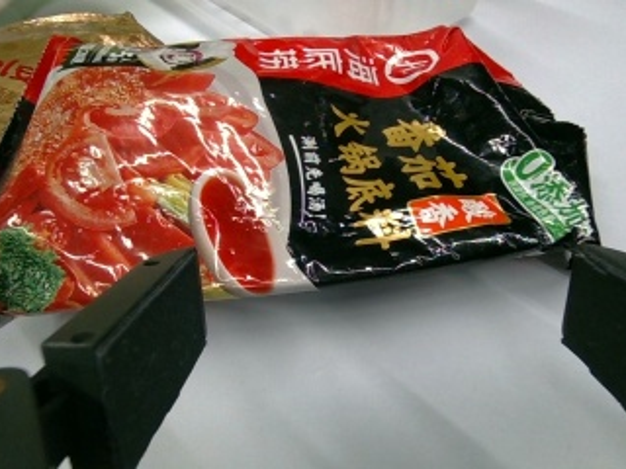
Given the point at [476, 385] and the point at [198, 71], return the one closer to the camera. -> the point at [476, 385]
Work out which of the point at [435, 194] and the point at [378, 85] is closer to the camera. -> the point at [435, 194]
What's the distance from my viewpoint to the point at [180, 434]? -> 0.128 meters
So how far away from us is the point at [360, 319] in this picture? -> 0.148 meters
